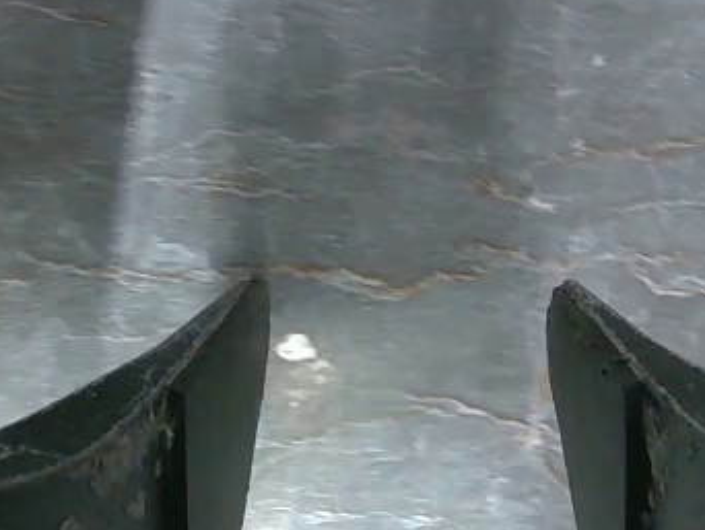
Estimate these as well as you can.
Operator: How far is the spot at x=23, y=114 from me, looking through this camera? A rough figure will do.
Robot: about 5 inches
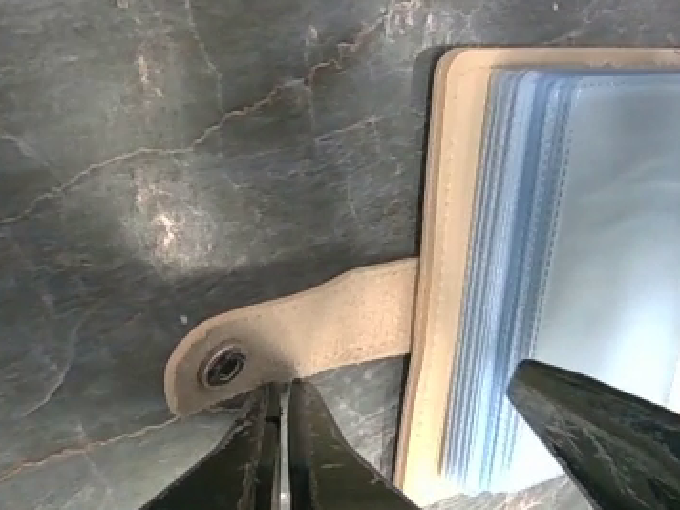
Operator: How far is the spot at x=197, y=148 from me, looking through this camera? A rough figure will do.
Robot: about 5 inches
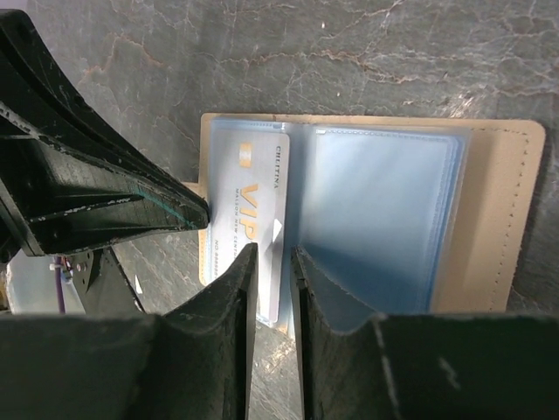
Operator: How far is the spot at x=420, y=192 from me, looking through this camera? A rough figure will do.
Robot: about 4 inches
